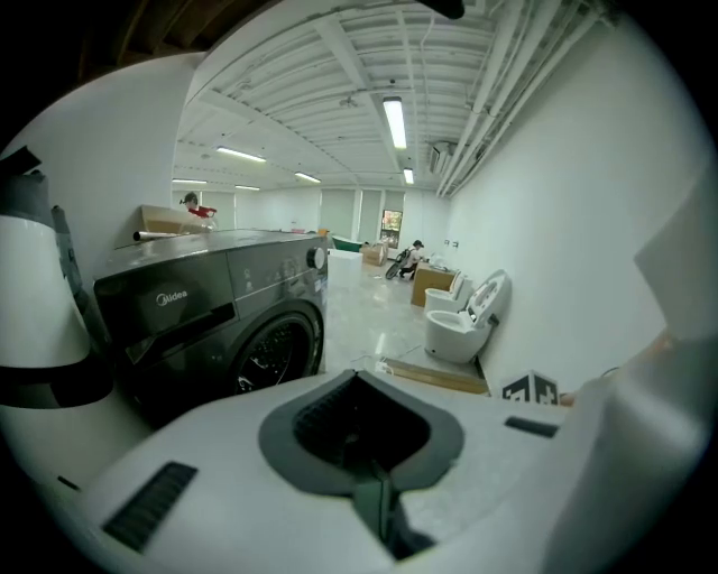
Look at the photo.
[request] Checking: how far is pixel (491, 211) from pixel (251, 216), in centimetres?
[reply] 656.5 centimetres
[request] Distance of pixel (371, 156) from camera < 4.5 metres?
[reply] yes
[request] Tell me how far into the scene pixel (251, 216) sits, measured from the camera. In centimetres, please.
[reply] 511.3 centimetres
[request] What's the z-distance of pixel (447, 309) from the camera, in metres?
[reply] 2.164 metres
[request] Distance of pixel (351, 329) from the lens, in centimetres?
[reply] 200.8 centimetres
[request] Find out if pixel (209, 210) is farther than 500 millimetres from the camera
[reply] yes
